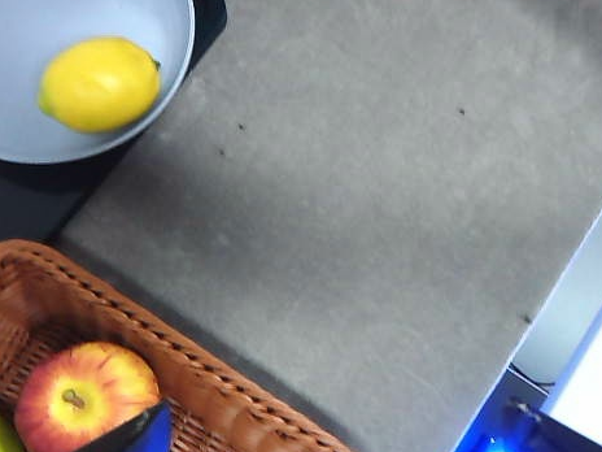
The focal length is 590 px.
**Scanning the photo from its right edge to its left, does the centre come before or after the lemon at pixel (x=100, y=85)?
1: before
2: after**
1

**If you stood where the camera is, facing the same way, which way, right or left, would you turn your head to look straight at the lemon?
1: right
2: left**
2

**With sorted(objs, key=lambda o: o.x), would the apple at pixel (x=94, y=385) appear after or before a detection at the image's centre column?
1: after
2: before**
2

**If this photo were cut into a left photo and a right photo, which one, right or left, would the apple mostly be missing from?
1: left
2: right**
2

